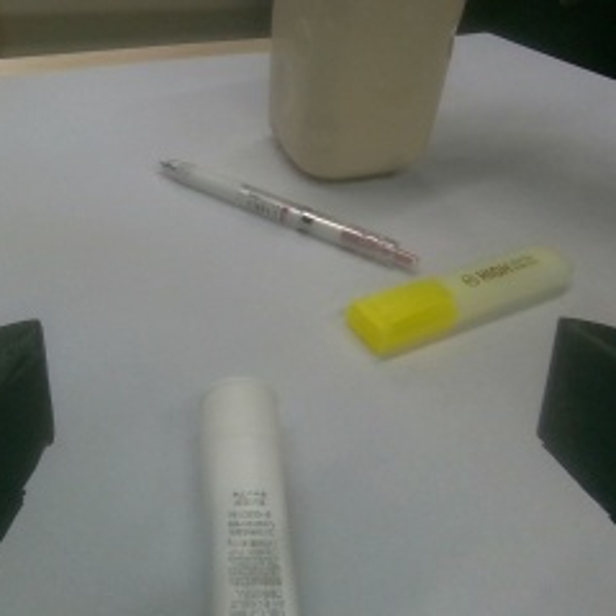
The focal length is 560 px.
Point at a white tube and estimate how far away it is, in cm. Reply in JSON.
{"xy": [245, 494], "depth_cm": 14.1}
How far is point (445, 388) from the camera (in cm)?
20.9
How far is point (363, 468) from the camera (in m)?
0.18
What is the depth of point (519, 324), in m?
0.24
